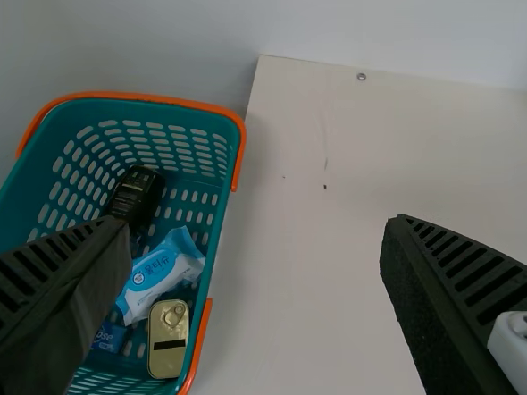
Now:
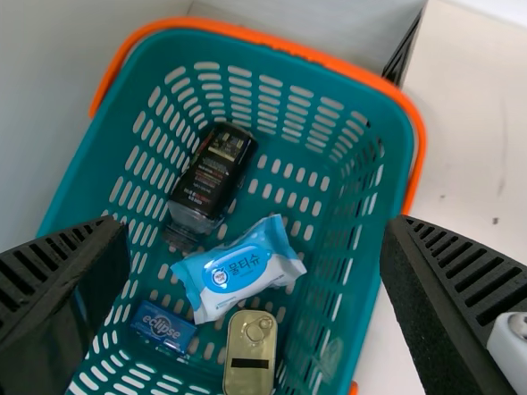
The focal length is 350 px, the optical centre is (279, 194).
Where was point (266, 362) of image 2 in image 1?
[183, 341]
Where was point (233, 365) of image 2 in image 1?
[155, 348]
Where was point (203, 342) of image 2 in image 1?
[135, 344]
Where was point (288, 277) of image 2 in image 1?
[194, 270]
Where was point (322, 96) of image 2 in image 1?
[190, 128]
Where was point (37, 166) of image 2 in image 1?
out of view
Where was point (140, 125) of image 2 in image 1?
[59, 167]
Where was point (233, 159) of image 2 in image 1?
[141, 189]
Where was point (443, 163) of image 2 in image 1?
[282, 155]
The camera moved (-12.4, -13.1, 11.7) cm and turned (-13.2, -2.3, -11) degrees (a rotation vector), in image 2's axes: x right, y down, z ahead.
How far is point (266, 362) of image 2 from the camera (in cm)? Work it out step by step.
Match in image 1: (183, 341)
Lens distortion: small
Without the rotation = (183, 341) rotated by (13.2, 2.3, 11) degrees = (186, 235)
Disparity in y = 235 − 362 = -127 px
Pixels from centre = 235 − 194 = 41 px
Depth = (focal length × move down − pixels from centre × move ahead) / disparity = (350 × (-13.1) − 41 × 11.7) / (-127) = (-4585 − 479.7) / (-127) = -5064.7 / (-127) = 39.9 cm
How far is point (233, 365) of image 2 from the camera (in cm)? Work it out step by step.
Match in image 1: (155, 348)
Lens distortion: small
Without the rotation = (155, 348) rotated by (13.2, 2.3, 11) degrees = (160, 236)
Disparity in y = 236 − 365 = -129 px
Pixels from centre = 236 − 194 = 42 px
Depth = (focal length × move down − pixels from centre × move ahead) / disparity = (350 × (-13.1) − 42 × 11.7) / (-129) = (-4585 − 491.4) / (-129) = -5076.4 / (-129) = 39.4 cm
